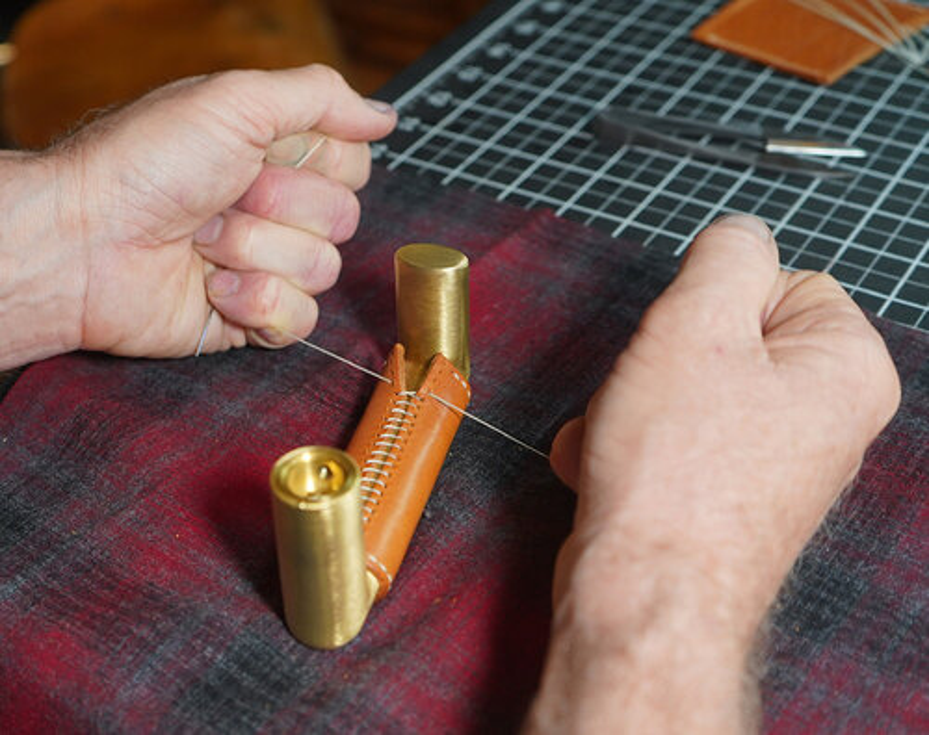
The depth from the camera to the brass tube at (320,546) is 458 mm.
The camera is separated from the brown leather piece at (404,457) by 522 mm.
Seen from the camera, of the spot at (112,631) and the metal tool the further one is the metal tool.
